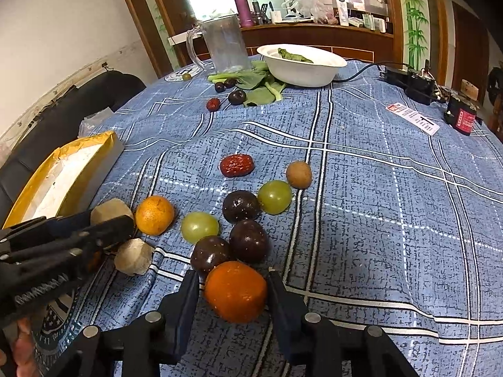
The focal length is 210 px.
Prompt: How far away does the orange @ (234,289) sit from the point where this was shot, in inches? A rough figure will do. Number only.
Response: 4

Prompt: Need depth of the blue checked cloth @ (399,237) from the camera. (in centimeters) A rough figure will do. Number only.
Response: 12

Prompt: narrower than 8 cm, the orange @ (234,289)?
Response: yep

